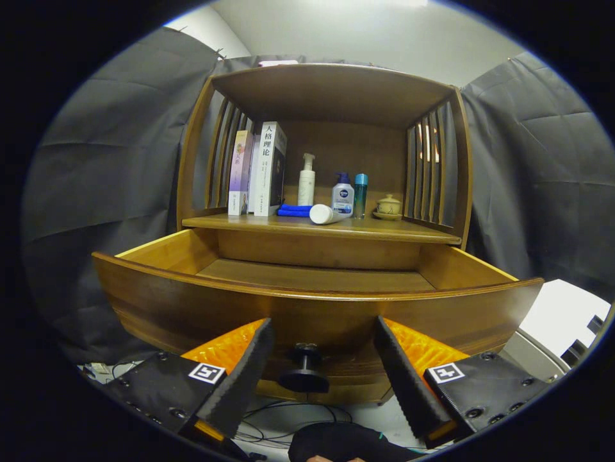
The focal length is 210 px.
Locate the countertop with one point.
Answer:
(412,231)

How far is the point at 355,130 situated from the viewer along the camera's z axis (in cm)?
62.2

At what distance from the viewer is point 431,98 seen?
0.345m

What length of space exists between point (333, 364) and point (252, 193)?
47.7cm

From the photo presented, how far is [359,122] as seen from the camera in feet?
1.985

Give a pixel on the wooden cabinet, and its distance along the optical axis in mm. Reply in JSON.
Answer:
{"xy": [323, 102], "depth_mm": 487}

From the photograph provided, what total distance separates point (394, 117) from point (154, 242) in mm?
695

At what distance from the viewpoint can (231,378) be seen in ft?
0.212

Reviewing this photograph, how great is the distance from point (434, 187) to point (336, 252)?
30.0 cm

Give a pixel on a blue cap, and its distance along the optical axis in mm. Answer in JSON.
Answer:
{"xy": [343, 178], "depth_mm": 550}

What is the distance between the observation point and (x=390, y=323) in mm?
119

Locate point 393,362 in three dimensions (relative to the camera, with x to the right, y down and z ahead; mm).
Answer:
(46, 83, 87)

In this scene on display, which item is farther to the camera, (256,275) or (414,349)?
(256,275)

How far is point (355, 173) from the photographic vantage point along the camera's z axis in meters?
0.643

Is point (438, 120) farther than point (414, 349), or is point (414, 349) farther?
point (438, 120)

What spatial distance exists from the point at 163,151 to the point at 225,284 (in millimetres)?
962

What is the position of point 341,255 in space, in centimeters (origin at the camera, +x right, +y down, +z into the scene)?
(7.4, 6.1, 44.9)

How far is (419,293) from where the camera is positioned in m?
0.128

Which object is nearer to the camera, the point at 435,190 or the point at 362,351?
the point at 362,351

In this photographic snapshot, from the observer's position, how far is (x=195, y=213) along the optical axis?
40.1 centimetres
